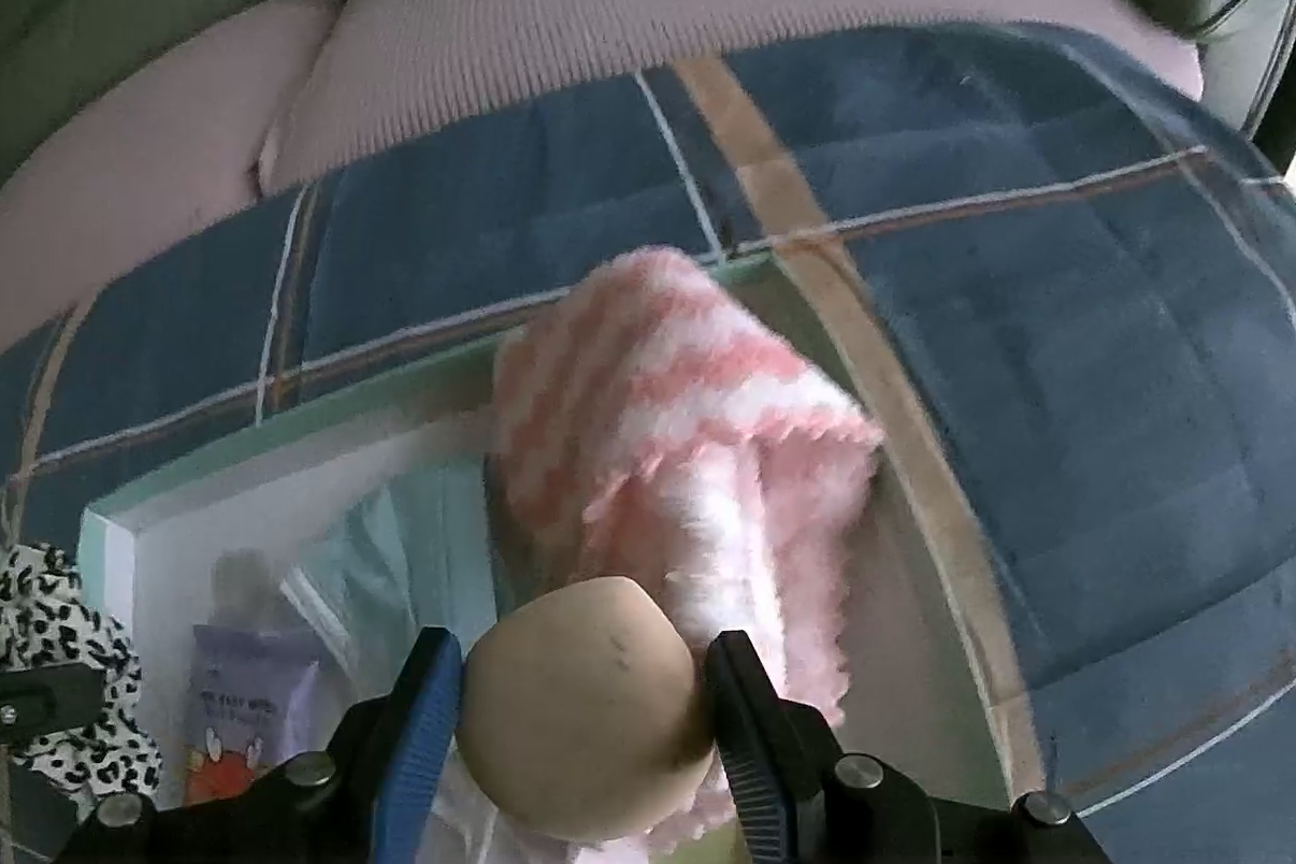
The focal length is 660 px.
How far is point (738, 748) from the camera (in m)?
0.092
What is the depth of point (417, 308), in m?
0.257
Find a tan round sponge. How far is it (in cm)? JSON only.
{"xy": [585, 738], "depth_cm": 10.5}
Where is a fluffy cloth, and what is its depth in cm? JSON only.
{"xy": [668, 447], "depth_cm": 13.0}
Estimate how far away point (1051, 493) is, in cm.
16.2
